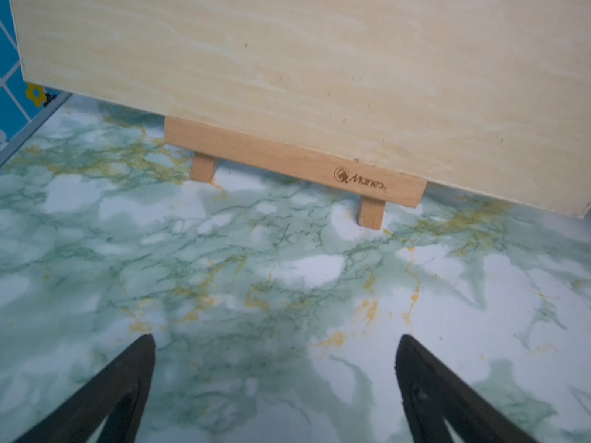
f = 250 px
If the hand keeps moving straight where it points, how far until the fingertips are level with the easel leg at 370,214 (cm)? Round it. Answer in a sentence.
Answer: In the gripper's forward direction, the gap from the tips to the easel leg at 370,214 measures 12 cm.
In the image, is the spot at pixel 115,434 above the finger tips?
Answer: No.
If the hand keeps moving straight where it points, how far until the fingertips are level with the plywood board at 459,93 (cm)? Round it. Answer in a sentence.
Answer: In the gripper's forward direction, the gap from the tips to the plywood board at 459,93 measures 10 cm.
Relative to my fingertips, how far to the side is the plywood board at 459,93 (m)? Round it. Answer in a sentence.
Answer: The left/right gap between the gripper fingers and the plywood board at 459,93 measures 0.11 m right.
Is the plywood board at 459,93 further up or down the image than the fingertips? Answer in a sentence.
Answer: The plywood board at 459,93 is further up in the image.
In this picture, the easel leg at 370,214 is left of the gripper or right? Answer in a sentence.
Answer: Relative to the gripper, the easel leg at 370,214 is on the right.
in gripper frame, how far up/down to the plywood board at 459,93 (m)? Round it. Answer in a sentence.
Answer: The gripper's vertical error to the plywood board at 459,93, expressed in its own frame, is 0.08 m up.
